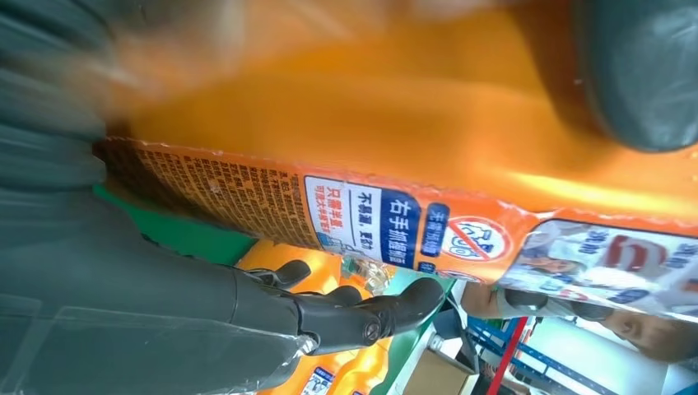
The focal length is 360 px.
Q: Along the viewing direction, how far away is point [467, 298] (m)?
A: Depth: 0.996 m.
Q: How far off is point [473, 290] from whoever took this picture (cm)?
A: The camera is 98.0 cm from point [473, 290].
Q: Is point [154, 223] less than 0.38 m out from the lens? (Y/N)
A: Y
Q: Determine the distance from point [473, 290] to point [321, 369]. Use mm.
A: Just about 743 mm.
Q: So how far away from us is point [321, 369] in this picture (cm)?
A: That's 34.4 cm.
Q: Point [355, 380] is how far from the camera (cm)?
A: The depth is 42.8 cm.
